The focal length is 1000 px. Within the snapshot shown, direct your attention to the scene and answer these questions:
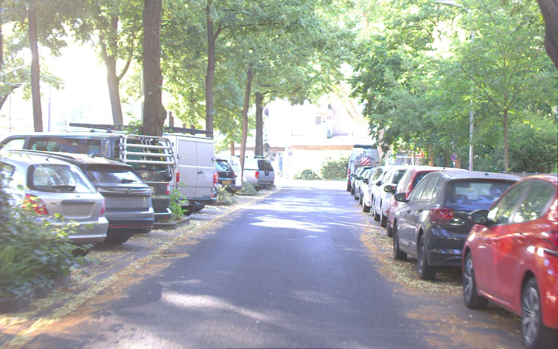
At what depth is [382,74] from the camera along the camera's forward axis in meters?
53.6

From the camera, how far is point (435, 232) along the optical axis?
502 inches

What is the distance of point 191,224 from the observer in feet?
75.0

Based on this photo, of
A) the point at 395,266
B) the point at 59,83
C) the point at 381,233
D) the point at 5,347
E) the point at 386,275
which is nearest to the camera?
the point at 5,347

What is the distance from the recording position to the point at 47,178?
1372cm

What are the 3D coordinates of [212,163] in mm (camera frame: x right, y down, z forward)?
(-1666, -179, 25680)

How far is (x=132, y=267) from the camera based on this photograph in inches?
555

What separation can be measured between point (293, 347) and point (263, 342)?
0.33m

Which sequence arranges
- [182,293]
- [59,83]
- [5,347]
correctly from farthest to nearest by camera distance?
[59,83]
[182,293]
[5,347]

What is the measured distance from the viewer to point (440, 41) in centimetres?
5455

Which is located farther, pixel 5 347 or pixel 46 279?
pixel 46 279

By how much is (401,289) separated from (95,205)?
4588 millimetres

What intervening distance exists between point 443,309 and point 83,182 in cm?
599

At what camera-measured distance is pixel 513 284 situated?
348 inches

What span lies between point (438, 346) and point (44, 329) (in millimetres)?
3472

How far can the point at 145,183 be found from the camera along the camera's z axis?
54.9ft

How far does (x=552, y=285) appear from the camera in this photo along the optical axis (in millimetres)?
7668

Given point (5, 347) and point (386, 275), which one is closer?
point (5, 347)

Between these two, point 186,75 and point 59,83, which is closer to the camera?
point 186,75

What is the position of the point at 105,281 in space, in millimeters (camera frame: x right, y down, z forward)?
(-2144, 1364, 12407)

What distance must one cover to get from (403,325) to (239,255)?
7.00 m

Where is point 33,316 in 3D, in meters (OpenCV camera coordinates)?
(-2.31, 1.37, 9.46)

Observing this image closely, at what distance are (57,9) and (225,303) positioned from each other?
22962 mm
